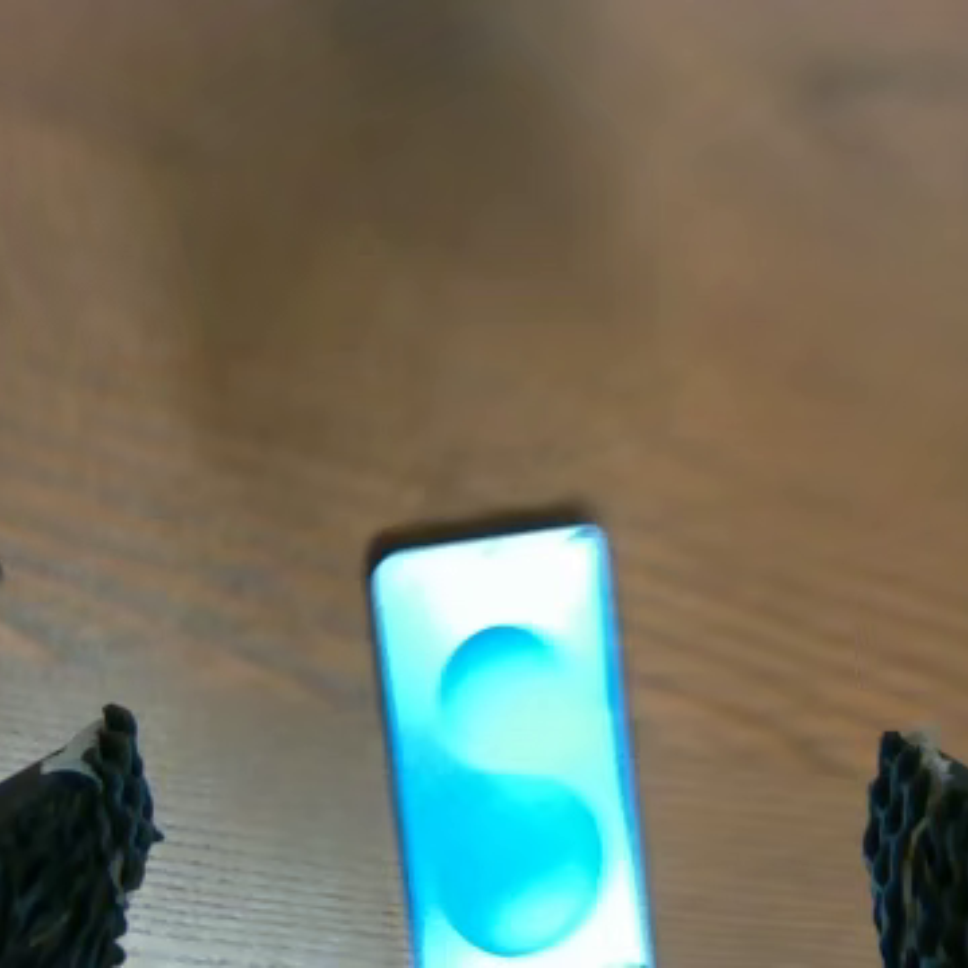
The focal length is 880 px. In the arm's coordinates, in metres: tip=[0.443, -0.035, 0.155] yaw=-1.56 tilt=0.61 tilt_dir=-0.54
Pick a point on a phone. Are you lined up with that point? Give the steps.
Phone: pixel (490, 592)
Going straight down, the gripper lands at: (309, 628)
Error right in the picture ≈ 0.053 m
Error up in the picture ≈ 0.010 m
Picture right, in the arm's axes = (cos(yaw), sin(yaw)) = (cos(-1.56), sin(-1.56)) = (0.011, -1.000)
Picture up, in the arm's axes = (-sin(yaw), cos(yaw)) = (1.000, 0.011)
Move = error right * picture right + error up * picture up = 0.053 * (0.011, -1.000) + 0.010 * (1.000, 0.011) = (0.011, -0.053) m
Goal = tip + move = (0.443, -0.035) + (0.011, -0.053) = (0.454, -0.088) m
Length of the move = sqrt(0.011^2 + (-0.053)^2) = 0.054 m
Lined up (within 0.02 m)? 0.054 >= 0.02, so no
